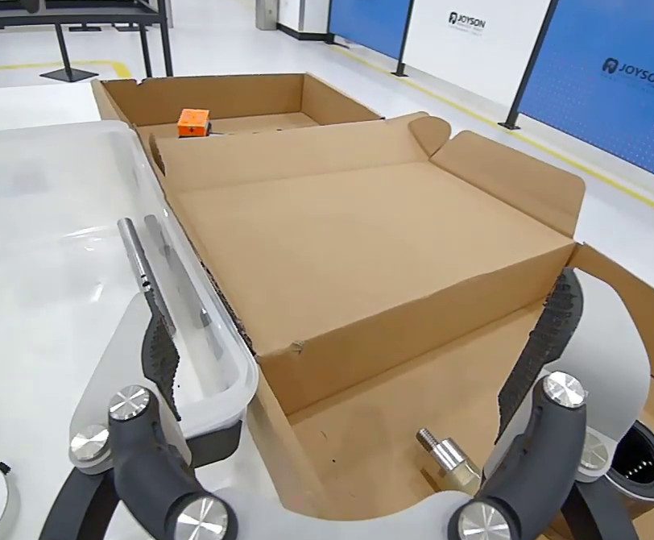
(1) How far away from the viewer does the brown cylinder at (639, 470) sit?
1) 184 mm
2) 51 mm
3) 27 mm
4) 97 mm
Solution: 1
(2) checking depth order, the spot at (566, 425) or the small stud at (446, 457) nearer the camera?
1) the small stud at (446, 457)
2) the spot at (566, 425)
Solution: 2
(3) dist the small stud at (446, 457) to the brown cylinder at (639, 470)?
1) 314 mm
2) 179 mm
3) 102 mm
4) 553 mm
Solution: 3
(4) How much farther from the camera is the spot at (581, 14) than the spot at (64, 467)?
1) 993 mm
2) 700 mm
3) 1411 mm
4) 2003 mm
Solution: 4
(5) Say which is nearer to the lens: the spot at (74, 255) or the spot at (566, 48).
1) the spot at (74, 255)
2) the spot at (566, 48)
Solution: 1
